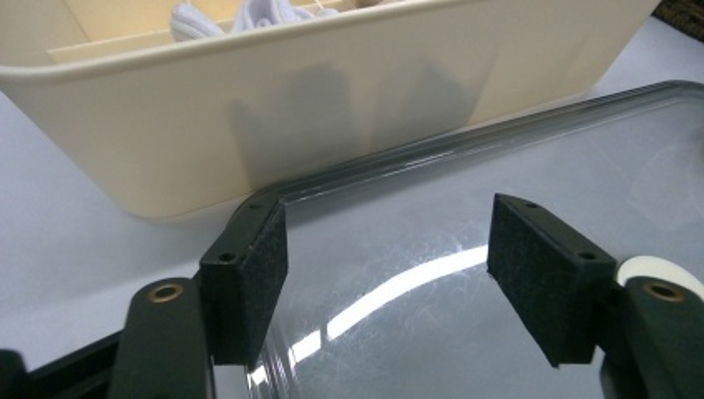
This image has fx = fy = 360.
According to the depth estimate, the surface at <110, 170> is 12.3 cm from the camera.
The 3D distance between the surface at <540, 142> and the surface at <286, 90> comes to 14.0 cm.
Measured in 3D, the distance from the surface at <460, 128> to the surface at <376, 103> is 6.4 cm.
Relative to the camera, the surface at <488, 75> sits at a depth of 16.3 cm.
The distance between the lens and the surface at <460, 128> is 18.9 cm.
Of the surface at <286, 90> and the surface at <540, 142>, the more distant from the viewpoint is the surface at <540, 142>.
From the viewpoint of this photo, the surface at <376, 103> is 14.7 cm away.
